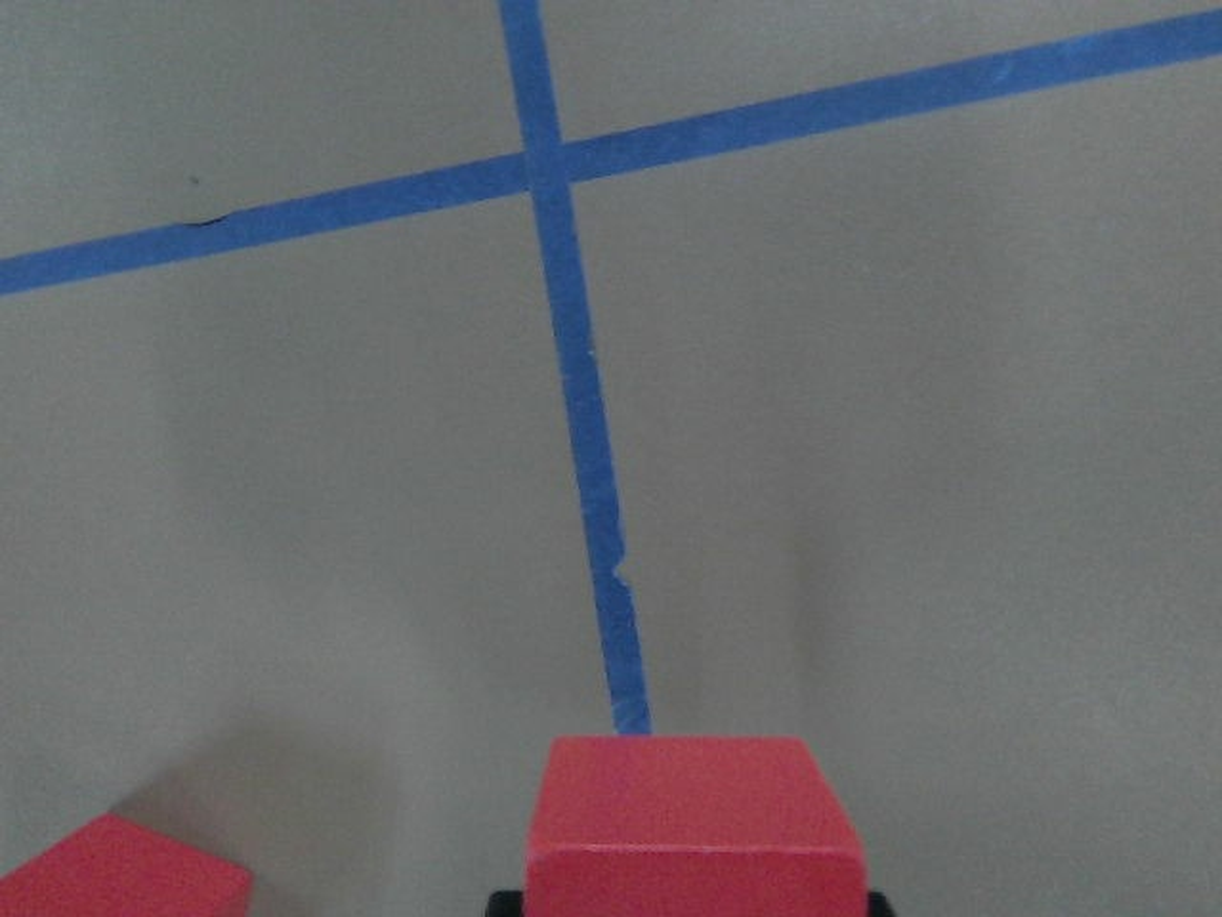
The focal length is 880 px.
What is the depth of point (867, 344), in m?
0.212
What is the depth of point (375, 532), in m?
0.237
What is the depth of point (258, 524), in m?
0.242
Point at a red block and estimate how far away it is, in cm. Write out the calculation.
Position in the image: (652, 826)
Edges: (531, 827), (852, 827)
Apparent span = 852 − 531 = 321 px
Real span ≈ 5.0 cm
Depth = focal length × real span / apparent span = 880 × 5.0 / 321 = 13.7 cm
